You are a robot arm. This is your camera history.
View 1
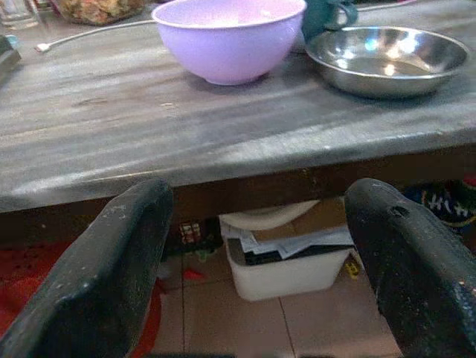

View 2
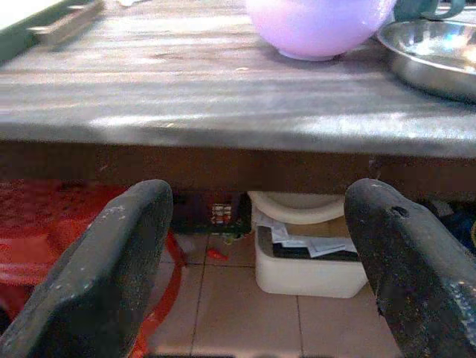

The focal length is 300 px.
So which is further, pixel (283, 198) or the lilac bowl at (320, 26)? Pixel (283, 198)
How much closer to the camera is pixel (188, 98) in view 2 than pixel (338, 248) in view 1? 489 mm
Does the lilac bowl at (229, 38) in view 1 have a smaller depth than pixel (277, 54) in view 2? Yes
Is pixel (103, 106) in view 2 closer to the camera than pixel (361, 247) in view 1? No
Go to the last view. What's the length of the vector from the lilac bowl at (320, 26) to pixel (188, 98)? Around 122 mm
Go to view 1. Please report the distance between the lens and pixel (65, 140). Around 239 mm
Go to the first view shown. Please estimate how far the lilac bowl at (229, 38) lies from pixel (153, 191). Around 193 mm
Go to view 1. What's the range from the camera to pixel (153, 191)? Around 87 mm
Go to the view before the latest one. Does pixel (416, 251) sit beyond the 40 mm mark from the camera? Yes
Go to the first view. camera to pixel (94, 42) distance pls Around 414 mm
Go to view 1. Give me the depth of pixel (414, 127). Around 228 mm
